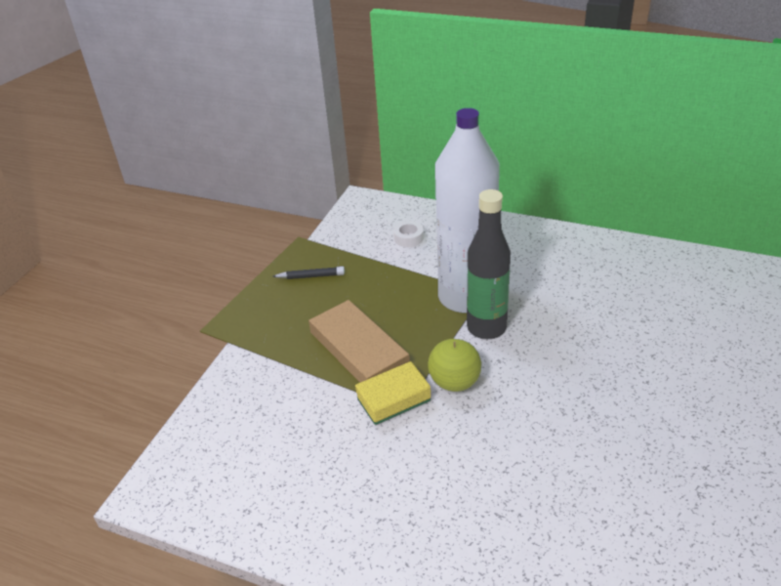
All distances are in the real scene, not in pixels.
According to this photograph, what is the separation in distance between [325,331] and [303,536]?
319 millimetres

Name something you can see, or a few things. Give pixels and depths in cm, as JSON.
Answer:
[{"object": "bottle", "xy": [488, 272], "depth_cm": 105.2}]

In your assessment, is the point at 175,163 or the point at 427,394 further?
the point at 175,163

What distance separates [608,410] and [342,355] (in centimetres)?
37.0

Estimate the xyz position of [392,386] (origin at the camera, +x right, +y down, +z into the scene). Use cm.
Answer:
(0.3, 12.4, 103.1)

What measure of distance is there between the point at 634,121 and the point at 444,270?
1.650ft

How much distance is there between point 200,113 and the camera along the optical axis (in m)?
2.384

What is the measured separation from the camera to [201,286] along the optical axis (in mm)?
2255

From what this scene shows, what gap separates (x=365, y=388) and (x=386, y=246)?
358 millimetres

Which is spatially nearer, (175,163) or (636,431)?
(636,431)

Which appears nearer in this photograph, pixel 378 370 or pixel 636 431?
pixel 636 431

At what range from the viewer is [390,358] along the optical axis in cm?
107.4

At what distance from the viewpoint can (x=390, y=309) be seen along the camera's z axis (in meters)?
1.194

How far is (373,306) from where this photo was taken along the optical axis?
1.202 m

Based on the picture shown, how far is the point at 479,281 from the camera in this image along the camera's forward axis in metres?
1.068

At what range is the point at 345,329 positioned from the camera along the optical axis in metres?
1.125

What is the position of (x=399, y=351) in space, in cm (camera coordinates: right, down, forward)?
(1.3, 8.2, 108.5)

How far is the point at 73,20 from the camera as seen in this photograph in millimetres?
2340
